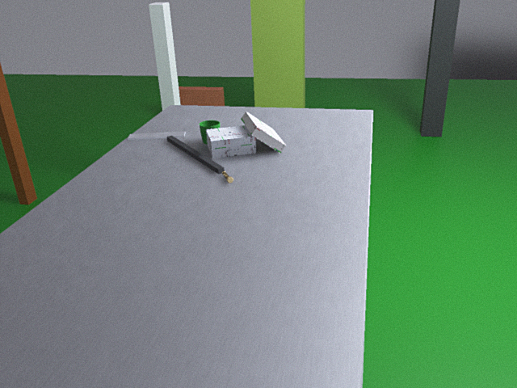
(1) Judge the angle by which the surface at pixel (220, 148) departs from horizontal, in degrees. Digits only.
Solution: 90
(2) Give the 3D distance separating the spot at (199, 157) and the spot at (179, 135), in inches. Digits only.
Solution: 7.4
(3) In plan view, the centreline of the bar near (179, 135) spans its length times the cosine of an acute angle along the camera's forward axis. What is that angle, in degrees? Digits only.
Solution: 88
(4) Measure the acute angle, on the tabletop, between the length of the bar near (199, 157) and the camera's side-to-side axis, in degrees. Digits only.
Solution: 56
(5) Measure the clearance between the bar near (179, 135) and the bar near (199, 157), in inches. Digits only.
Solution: 0.6
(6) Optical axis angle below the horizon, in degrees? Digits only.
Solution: 26
